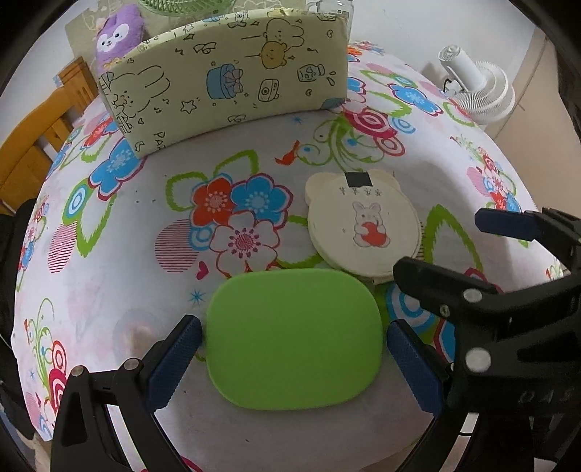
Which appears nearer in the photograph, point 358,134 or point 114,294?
point 114,294

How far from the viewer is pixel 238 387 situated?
93mm

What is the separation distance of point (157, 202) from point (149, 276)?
0.191ft

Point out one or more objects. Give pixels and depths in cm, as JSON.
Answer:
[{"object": "floral-cloth tabletop", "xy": [108, 254], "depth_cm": 12.5}, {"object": "flat lime-green rounded-rectangle plastic lid", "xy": [294, 337], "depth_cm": 10.3}]

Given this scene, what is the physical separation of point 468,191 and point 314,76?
0.171 meters

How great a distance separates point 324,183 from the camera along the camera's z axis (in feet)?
0.448

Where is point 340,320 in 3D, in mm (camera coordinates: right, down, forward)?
(24, 33, 106)

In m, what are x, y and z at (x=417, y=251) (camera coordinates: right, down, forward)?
(0.076, -0.001, 0.120)

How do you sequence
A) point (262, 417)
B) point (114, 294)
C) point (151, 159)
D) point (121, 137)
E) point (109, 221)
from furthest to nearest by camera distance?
point (121, 137) > point (151, 159) > point (109, 221) > point (114, 294) > point (262, 417)

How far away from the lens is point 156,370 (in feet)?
0.207

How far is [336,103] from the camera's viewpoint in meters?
0.174

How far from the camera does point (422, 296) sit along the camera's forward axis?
3.15 inches

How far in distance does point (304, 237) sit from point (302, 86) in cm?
13.2

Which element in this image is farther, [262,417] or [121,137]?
[121,137]

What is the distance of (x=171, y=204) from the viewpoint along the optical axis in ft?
0.461

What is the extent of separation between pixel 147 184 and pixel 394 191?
7.42 inches

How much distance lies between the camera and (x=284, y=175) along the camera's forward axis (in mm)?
149

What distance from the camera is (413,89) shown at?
0.230m
